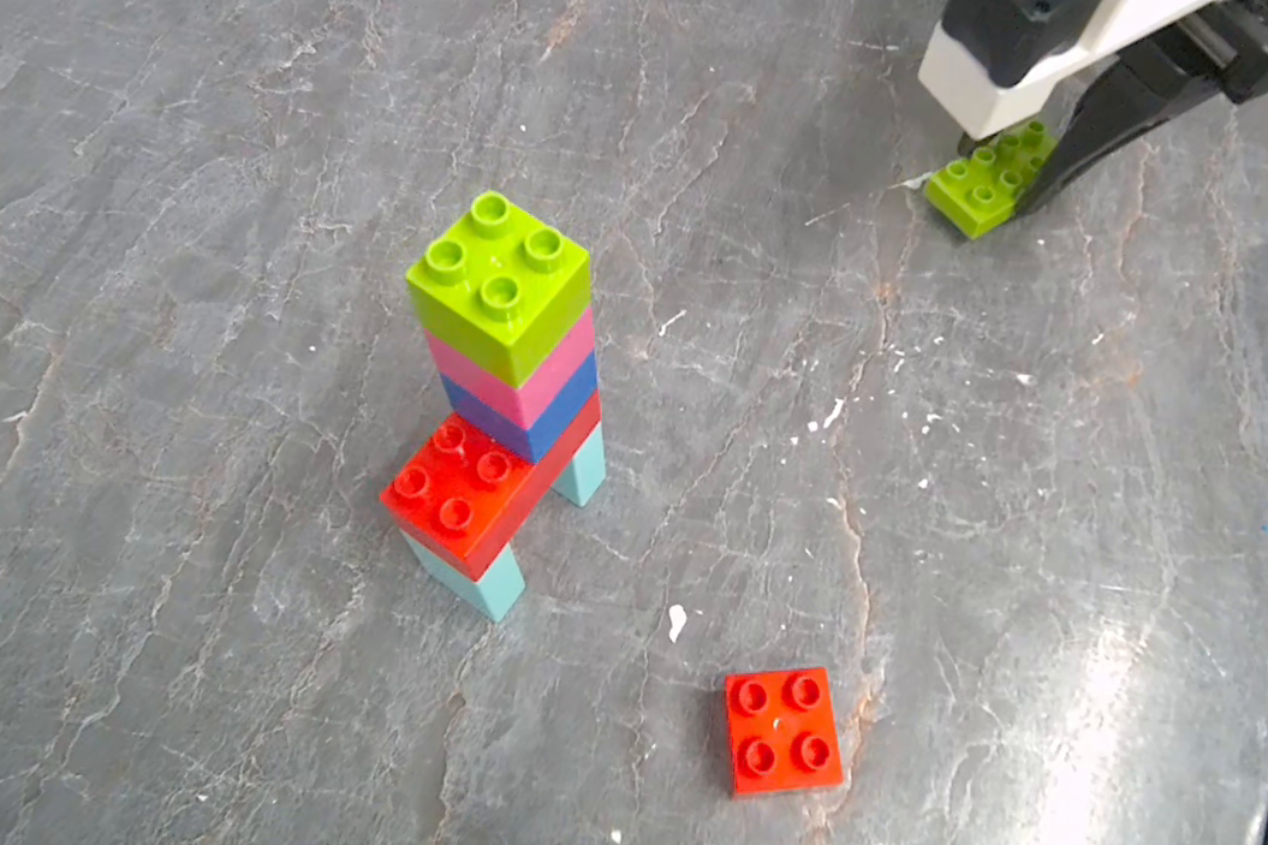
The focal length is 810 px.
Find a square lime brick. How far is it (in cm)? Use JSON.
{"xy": [501, 280], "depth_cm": 18.6}
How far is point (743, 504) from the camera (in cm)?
29.3
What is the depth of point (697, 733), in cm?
25.7
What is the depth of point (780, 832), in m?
0.245
